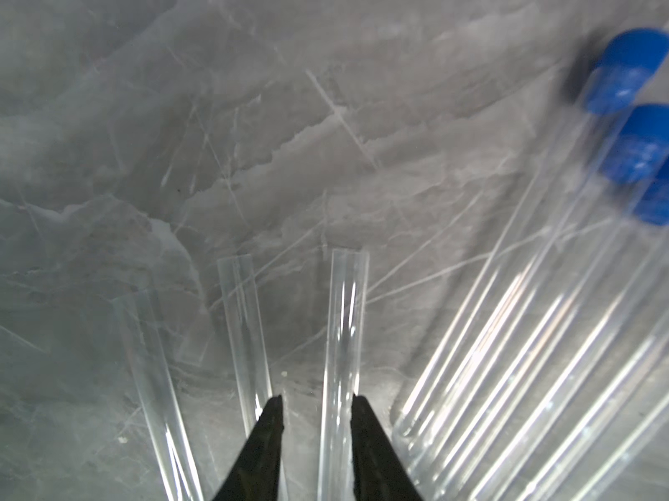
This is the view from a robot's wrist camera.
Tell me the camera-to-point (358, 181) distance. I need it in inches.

4.6 inches

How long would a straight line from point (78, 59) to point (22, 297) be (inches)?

5.1 inches

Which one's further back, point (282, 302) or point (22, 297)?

point (22, 297)

